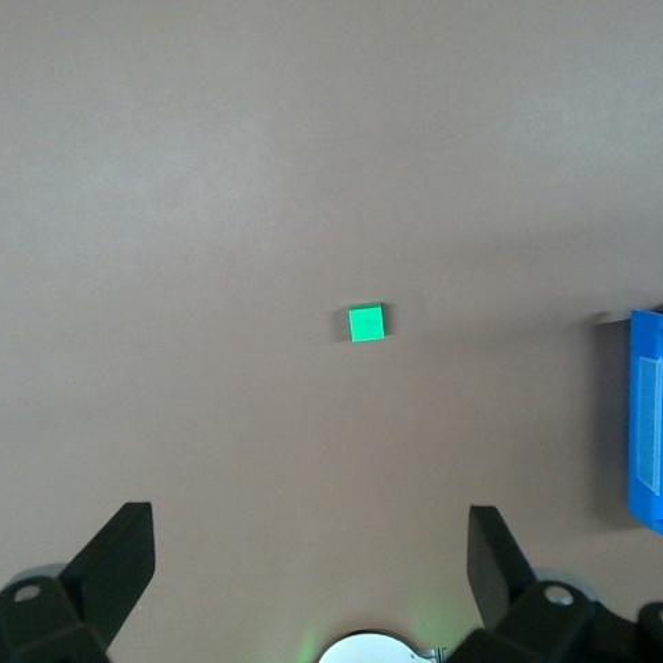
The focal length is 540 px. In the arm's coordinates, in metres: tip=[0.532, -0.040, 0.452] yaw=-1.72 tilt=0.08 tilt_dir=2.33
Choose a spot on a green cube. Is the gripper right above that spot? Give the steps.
Green cube: pixel (366, 316)
Spot straight below the gripper: (354, 336)
Gap right in the picture ≈ 0.014 m
Gap up in the picture ≈ 0.021 m
Picture right, in the arm's axes = (cos(yaw), sin(yaw)) = (cos(-1.72), sin(-1.72)) = (-0.149, -0.989)
Picture up, in the arm's axes = (-sin(yaw), cos(yaw)) = (0.989, -0.149)
Move = gap right · picture right + gap up · picture up = 0.014 · (-0.149, -0.989) + 0.021 · (0.989, -0.149) = (0.019, -0.017) m
Goal = tip + move = (0.532, -0.040) + (0.019, -0.017) = (0.551, -0.057) m
Length of the move = √(0.019² + (-0.017)²) = 0.025 m
Lined up (within 0.02 m)? 0.025 ≥ 0.02, so no
